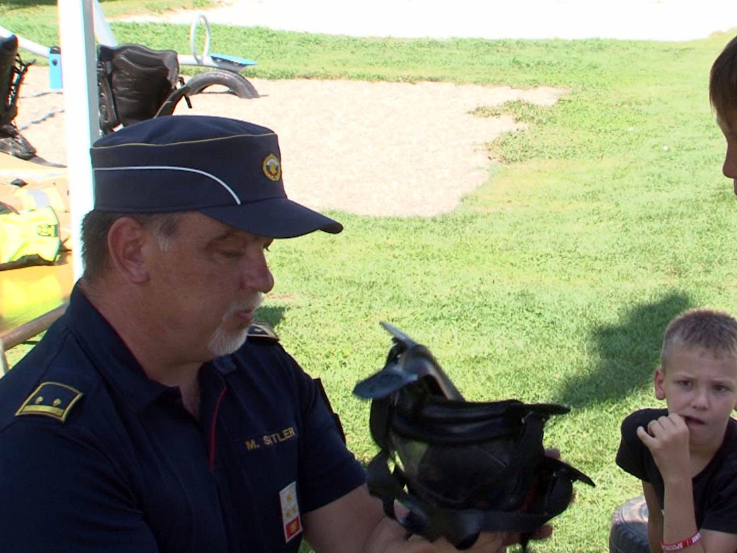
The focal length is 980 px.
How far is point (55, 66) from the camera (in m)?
5.62
